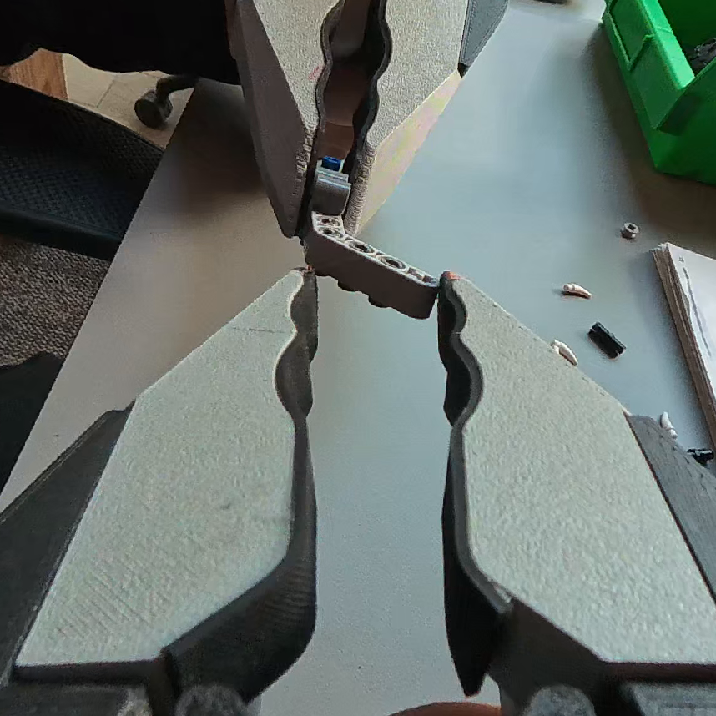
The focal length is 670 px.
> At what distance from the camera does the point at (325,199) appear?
15.7 cm
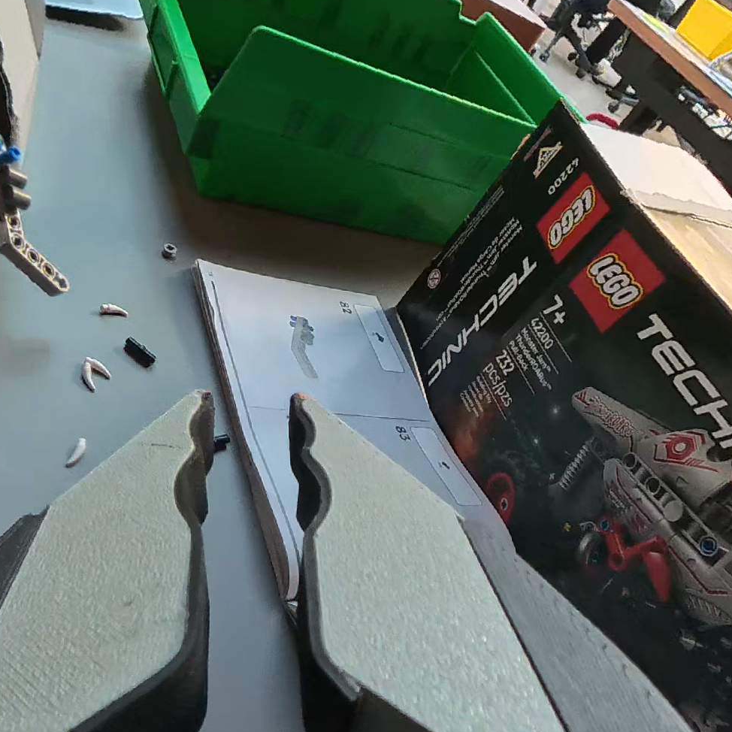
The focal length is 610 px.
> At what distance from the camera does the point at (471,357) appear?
33.8 cm
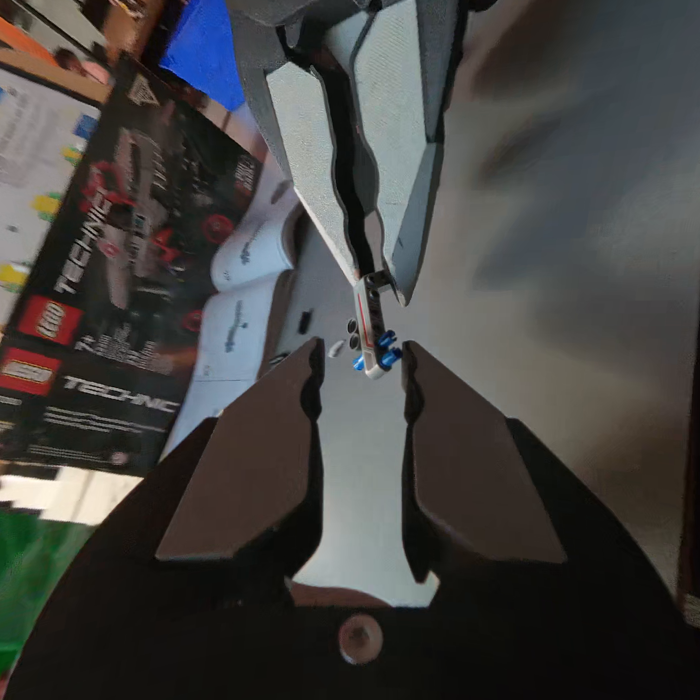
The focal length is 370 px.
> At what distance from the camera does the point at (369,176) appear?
18.9 cm
